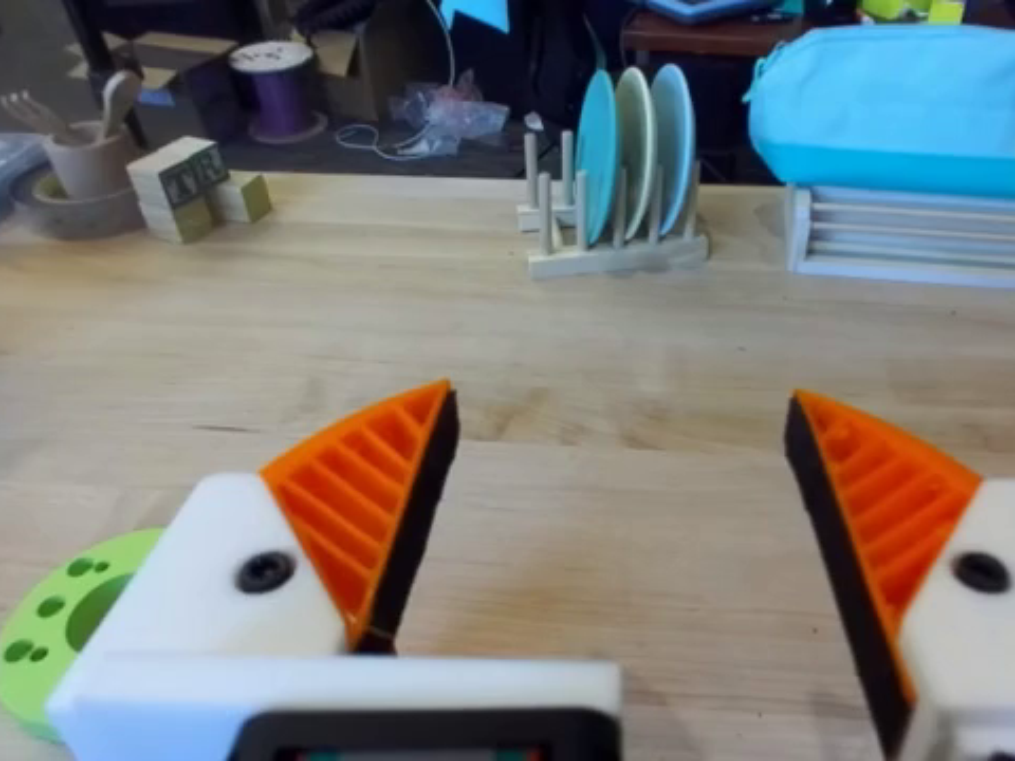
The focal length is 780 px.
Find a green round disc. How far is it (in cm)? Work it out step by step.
Position in the image: (60, 622)
Edges: (14, 718), (99, 543)
Apparent size = √((99 - 14)² + (718 - 543)²) = 195 px
Actual size ≈ 6.9 cm
Depth = focal length × actual size / apparent size = 780 × 6.9 / 195 = 27.6 cm
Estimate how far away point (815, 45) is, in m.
0.49
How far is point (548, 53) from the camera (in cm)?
178.9
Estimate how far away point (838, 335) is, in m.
0.45
